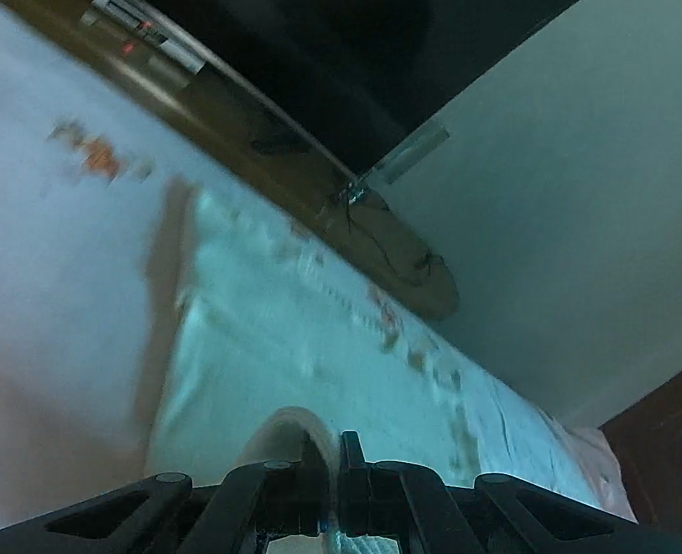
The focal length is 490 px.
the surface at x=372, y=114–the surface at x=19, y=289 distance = 827 millimeters
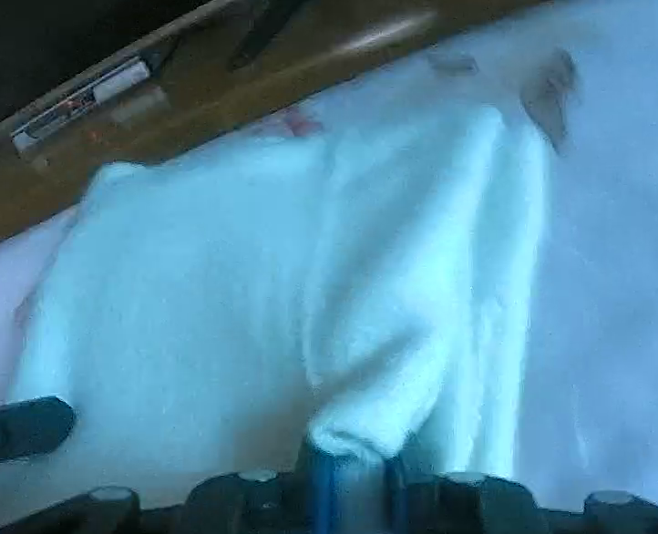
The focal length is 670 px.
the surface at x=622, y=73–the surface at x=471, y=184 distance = 101 millimeters
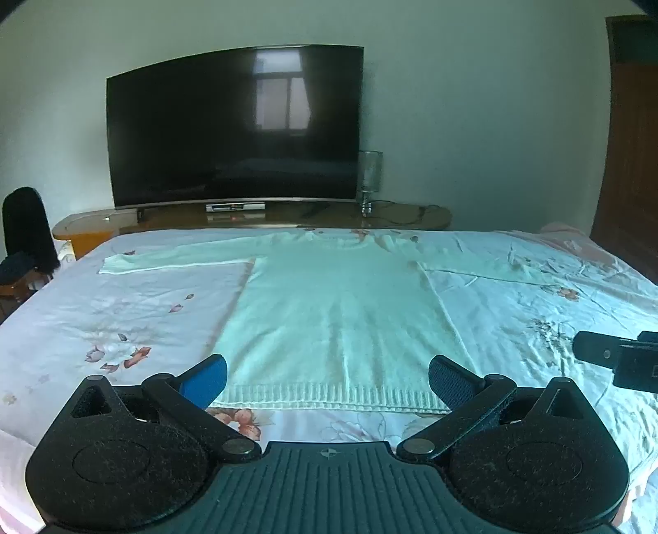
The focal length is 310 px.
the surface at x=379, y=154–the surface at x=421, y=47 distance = 635 millimeters
